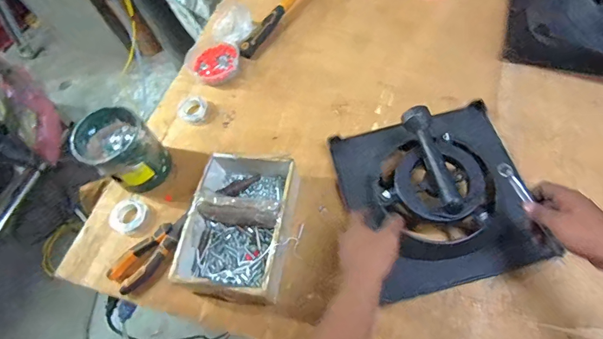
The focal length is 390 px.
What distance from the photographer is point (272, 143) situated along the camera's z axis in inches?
29.47

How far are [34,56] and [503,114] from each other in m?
2.307

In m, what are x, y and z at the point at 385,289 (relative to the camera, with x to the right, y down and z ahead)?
(0.128, 0.180, 0.587)

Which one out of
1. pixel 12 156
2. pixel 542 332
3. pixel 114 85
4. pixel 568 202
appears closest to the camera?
pixel 568 202

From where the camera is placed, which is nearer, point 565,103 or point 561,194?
point 561,194

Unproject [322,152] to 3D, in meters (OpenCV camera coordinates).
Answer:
(0.041, -0.031, 0.717)

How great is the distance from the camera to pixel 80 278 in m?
0.667

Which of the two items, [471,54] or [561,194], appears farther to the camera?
[471,54]

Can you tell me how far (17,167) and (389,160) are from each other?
4.705 feet

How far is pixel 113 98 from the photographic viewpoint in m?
1.908

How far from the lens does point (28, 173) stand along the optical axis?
1.499 metres

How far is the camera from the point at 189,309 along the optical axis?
0.625 meters

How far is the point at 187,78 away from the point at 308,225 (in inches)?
16.96

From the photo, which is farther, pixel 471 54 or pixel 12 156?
pixel 12 156

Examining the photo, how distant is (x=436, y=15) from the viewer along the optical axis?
2.748 feet

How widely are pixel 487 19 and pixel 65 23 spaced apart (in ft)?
6.084

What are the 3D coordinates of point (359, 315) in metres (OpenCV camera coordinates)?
(0.069, 0.171, 0.461)

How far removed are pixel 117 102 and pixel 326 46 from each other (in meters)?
1.355

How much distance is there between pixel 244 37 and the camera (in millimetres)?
845

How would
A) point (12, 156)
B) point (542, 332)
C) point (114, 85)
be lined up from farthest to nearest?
point (114, 85) > point (12, 156) > point (542, 332)

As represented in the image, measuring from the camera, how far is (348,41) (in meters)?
0.857

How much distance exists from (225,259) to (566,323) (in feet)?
1.724

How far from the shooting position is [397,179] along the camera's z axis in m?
0.601
